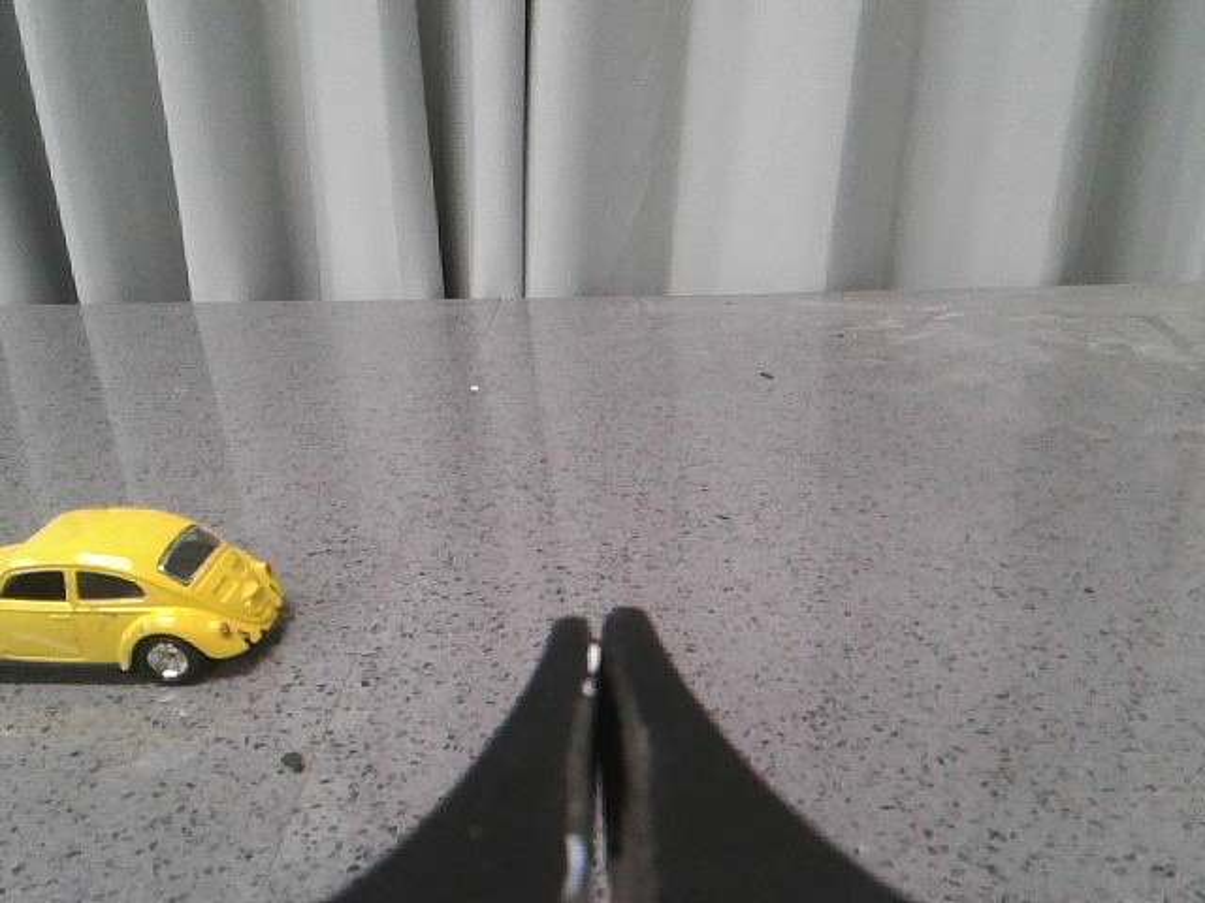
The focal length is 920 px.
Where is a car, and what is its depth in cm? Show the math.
Position in the image: (123, 610)
Edge pixels: (132, 671), (151, 508)
Apparent size = sqrt((151 - 132)^2 + (671 - 508)^2) = 164 px
Actual size ≈ 5.0 cm
Distance from the camera = focal length * actual size / apparent size = 920 * 5.0 / 164 = 28.0 cm
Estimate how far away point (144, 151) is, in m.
0.69
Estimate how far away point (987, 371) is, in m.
0.51
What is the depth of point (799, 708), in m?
0.26
